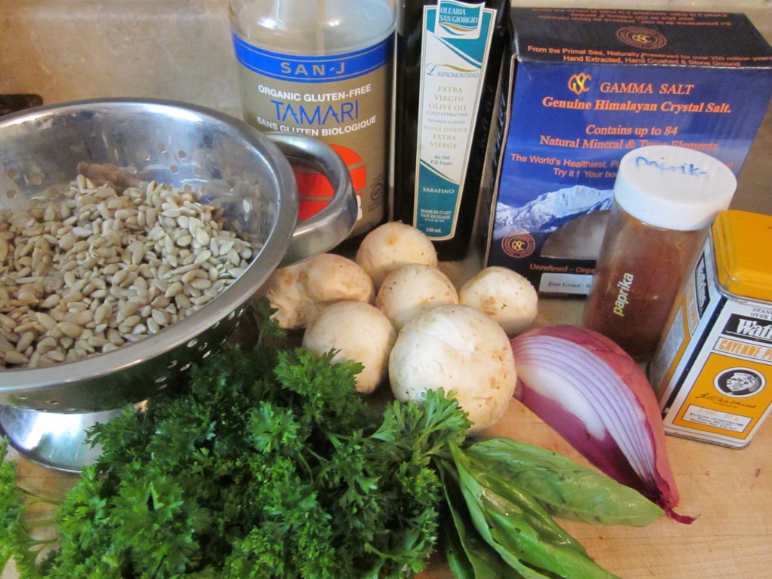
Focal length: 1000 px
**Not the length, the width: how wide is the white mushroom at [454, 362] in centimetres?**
4.8 cm

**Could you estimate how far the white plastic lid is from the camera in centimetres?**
37.1 cm

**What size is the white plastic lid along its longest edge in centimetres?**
4.3 cm

